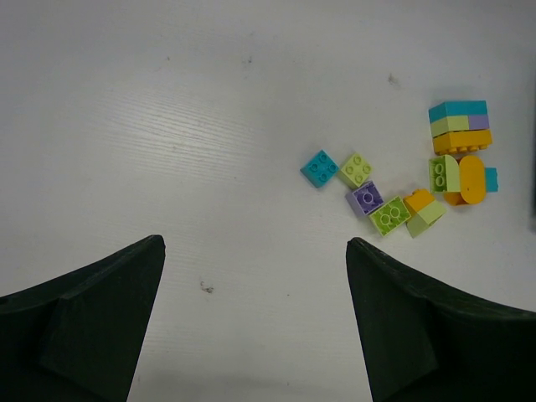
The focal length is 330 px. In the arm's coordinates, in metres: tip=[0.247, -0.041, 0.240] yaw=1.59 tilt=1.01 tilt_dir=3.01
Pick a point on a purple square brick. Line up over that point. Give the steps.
Purple square brick: at (365, 200)
Where the gripper would land: (214, 243)
Offset right in the image ≈ 0.179 m
Offset up in the image ≈ 0.053 m
Image right, in the arm's axes = (cos(yaw), sin(yaw)) = (cos(1.59), sin(1.59)) = (-0.019, 1.000)
Image up, in the arm's axes = (-sin(yaw), cos(yaw)) = (-1.000, -0.019)
Move = offset right × image right + offset up × image up = 0.179 × (-0.019, 1.000) + 0.053 × (-1.000, -0.019) = (-0.056, 0.178) m
Goal = tip + move = (0.247, -0.041) + (-0.056, 0.178) = (0.191, 0.137) m
Distance to move = √((-0.056)² + 0.178²) = 0.187 m
Lined up before the move (within 0.02 m)? 0.187 ≥ 0.02, so no
